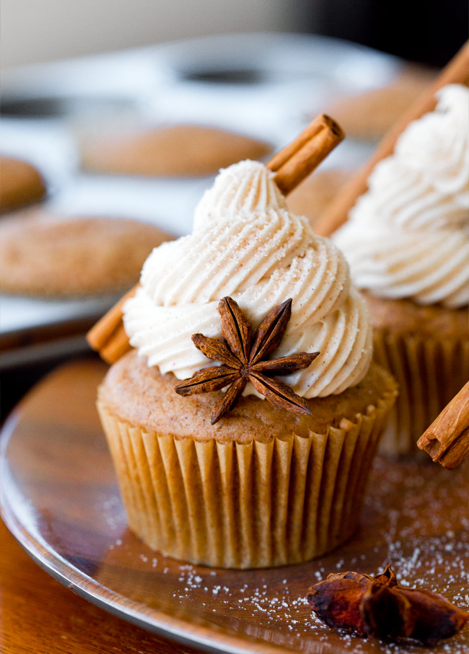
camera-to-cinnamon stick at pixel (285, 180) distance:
28 centimetres.
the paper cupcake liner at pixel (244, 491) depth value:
26 centimetres.
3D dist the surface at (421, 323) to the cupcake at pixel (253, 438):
7 centimetres.
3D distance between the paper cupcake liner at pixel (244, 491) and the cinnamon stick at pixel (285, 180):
8 centimetres.
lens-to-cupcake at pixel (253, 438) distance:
25 centimetres.
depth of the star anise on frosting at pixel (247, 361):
25 centimetres.
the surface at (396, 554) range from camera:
27 centimetres.
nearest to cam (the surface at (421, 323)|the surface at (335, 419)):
The surface at (335, 419).
